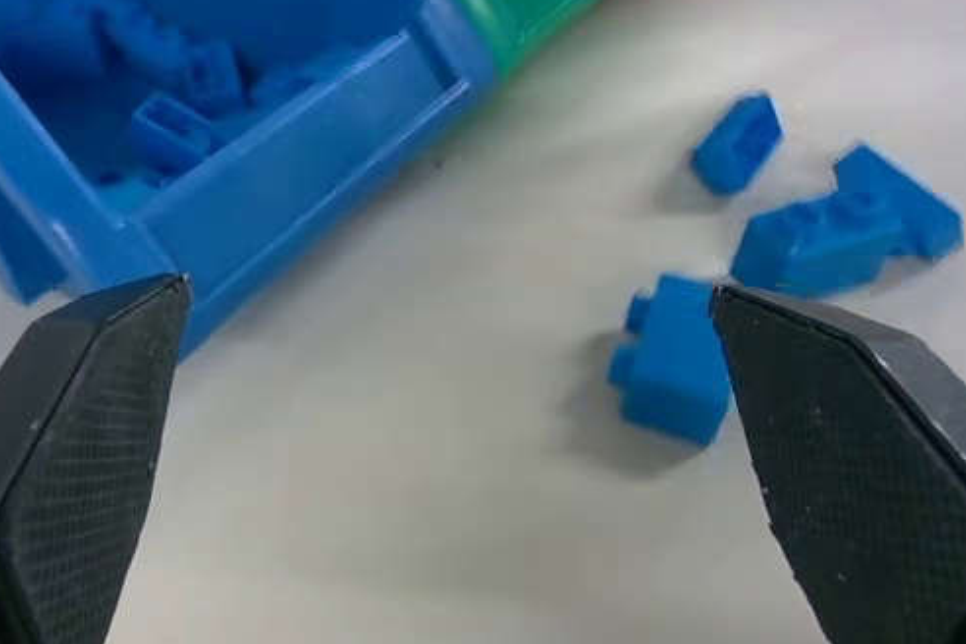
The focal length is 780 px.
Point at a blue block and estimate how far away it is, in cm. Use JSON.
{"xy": [933, 224], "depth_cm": 19.3}
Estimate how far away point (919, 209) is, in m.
0.197
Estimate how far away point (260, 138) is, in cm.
17.2
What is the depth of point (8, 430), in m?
0.063
